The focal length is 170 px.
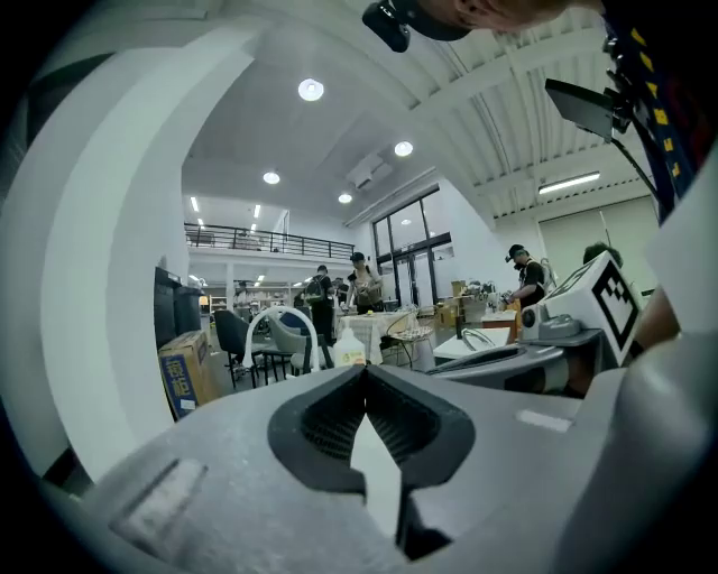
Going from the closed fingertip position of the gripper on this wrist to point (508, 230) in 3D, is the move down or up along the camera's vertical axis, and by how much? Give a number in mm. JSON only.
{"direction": "up", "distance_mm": 1322}

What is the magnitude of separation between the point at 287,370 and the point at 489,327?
2503 mm

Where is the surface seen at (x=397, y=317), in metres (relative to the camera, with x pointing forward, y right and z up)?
(1.676, 0.372, -0.358)

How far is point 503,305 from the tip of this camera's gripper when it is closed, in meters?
2.970

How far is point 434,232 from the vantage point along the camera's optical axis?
5.122 metres

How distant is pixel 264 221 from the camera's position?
5.333 m

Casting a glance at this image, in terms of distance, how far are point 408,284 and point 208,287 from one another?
642.9cm

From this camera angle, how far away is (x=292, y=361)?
3.790 feet

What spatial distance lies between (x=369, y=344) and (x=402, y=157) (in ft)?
17.005

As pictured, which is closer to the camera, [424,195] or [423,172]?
[423,172]

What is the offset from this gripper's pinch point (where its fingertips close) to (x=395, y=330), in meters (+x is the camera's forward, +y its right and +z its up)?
(1.474, 0.325, -0.407)

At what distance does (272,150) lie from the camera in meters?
3.439

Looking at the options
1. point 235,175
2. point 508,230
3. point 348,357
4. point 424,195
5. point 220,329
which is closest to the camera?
point 348,357

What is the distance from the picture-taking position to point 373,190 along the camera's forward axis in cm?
588.6

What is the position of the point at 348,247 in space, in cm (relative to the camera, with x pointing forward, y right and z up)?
(724.0, -55.4, 155.3)

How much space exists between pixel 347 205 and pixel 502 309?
6374 millimetres

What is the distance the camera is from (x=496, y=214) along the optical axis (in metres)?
3.301

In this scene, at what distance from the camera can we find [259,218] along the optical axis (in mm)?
5188

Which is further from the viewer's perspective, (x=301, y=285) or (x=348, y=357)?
(x=301, y=285)

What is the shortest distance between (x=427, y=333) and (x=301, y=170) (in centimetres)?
542.9

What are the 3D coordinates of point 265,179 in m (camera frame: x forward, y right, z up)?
(4.313, -2.939, 3.166)

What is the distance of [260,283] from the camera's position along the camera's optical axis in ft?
16.840

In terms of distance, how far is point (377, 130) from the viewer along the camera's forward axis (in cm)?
331.8

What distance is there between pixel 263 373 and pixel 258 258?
4215 mm

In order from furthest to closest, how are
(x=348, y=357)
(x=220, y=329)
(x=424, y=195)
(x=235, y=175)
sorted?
(x=424, y=195) → (x=235, y=175) → (x=220, y=329) → (x=348, y=357)

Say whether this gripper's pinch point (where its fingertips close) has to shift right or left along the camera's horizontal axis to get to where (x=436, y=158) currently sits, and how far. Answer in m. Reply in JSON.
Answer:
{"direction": "right", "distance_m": 0.916}

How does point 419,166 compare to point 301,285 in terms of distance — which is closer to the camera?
point 419,166
